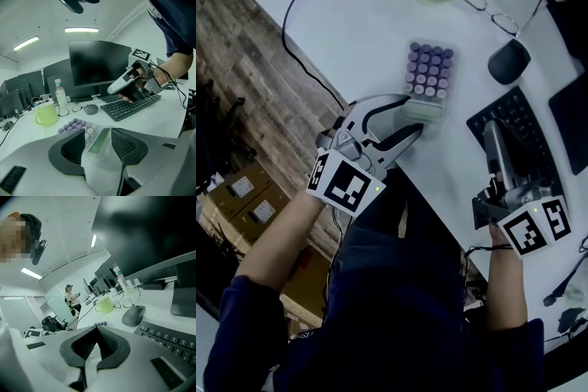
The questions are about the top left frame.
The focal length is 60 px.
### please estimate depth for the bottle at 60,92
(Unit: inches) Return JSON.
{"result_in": 14.9}

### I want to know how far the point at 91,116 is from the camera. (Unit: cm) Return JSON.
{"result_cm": 26.0}

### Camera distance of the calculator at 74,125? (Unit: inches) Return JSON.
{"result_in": 6.5}

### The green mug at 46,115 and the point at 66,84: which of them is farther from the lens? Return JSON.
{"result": "point at 66,84"}

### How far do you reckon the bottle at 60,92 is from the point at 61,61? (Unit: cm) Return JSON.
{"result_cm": 46.8}

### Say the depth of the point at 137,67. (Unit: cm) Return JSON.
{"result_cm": 15.9}

